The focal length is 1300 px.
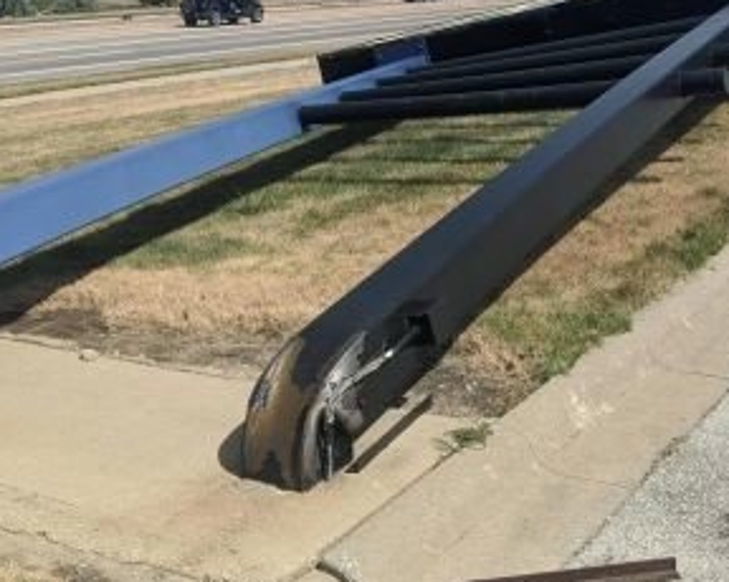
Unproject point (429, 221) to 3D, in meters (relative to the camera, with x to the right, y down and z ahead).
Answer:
(0.34, -0.37, 6.82)

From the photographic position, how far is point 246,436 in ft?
12.6

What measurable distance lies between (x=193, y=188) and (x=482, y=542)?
5422 mm

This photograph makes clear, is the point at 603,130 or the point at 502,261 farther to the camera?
the point at 603,130

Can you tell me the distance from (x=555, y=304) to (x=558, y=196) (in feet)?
1.69

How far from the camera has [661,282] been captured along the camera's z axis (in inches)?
211

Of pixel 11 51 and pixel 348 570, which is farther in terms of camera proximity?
pixel 11 51

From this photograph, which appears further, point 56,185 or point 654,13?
point 654,13

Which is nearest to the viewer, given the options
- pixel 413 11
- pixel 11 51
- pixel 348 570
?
pixel 348 570

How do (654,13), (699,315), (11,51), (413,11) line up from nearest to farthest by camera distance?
(699,315), (654,13), (11,51), (413,11)

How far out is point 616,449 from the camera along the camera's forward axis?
4080 millimetres

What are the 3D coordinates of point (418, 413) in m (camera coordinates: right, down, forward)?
(0.18, 0.40, 4.28)

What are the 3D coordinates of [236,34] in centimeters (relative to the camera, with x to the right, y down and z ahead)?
(-380, -764, 3856)

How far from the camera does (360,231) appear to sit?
677cm

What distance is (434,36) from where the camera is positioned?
10.4 metres

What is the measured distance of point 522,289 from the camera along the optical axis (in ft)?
17.8

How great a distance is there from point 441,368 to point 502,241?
546 mm

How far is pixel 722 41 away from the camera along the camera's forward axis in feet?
26.3

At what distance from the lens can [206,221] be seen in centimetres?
753

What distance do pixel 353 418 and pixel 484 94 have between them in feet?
13.8

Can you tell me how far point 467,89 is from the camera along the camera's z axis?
838 cm

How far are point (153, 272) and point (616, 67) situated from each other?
10.1ft

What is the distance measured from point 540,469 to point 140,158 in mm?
3019
